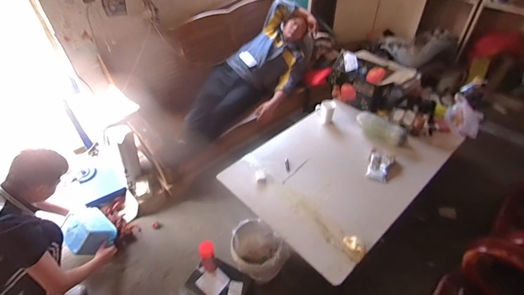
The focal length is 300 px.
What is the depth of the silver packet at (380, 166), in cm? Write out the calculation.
Opposite edges: (384, 153), (373, 180)
Actual size ≈ 15.5 cm
Size in pixels = sqrt((384 - 373)^2 + (180 - 153)^2) = 29 px
Depth = focal length * actual size / size in pixels = 300 * 15.5 / 29 = 160.3 cm
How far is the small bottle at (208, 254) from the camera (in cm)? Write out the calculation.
Opposite edges: (205, 240), (210, 272)
Actual size ≈ 15.0 cm
Size in pixels = sqrt((210 - 205)^2 + (272 - 240)^2) = 32 px
Depth = focal length * actual size / size in pixels = 300 * 15.0 / 32 = 140.6 cm
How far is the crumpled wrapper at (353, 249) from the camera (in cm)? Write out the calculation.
Opposite edges: (344, 236), (361, 259)
Actual size ≈ 12.3 cm
Size in pixels = sqrt((361 - 344)^2 + (259 - 236)^2) = 29 px
Depth = focal length * actual size / size in pixels = 300 * 12.3 / 29 = 127.2 cm
